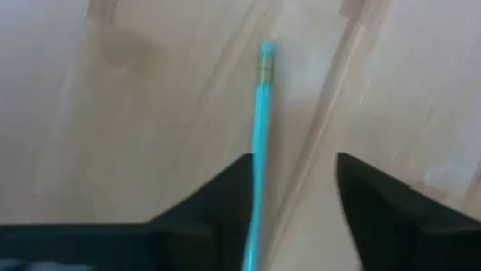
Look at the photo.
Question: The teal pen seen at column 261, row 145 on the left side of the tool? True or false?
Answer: True

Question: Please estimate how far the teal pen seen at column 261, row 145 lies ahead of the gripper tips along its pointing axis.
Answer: Estimated 31 millimetres.

